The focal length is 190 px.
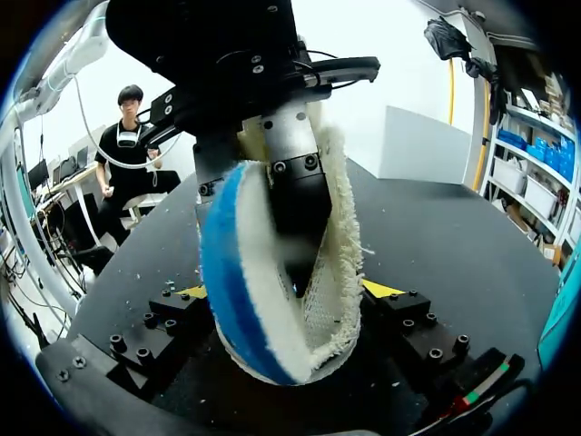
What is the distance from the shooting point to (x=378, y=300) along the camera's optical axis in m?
0.074

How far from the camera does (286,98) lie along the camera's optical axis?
7.5 centimetres

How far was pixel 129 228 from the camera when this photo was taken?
1.355m

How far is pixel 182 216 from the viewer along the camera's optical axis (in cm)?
21.1

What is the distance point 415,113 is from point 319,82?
1.058 feet

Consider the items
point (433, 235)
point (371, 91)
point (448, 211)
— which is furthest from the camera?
point (371, 91)

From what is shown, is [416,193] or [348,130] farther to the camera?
[348,130]

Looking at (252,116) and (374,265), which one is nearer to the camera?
(252,116)

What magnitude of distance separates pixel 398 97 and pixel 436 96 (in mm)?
448

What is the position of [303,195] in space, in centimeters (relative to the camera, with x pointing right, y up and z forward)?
(0.5, 0.8, 7.6)

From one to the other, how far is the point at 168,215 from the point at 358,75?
0.816ft

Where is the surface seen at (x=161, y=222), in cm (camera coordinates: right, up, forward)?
(-16.1, -0.9, 19.7)

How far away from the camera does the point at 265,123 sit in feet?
0.254

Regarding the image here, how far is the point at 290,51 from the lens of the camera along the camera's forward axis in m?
0.063

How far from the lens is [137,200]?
3.926 feet

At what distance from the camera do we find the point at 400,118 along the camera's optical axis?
274 millimetres

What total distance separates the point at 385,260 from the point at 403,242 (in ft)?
0.131

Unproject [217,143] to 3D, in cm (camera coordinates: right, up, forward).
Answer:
(-3.5, 3.4, 8.1)

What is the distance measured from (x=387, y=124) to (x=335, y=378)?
1.162 feet

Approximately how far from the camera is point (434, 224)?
7.72 inches

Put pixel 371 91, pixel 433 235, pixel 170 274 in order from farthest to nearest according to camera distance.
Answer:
pixel 371 91
pixel 433 235
pixel 170 274

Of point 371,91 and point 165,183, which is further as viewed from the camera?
point 165,183

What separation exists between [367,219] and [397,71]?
4.862ft
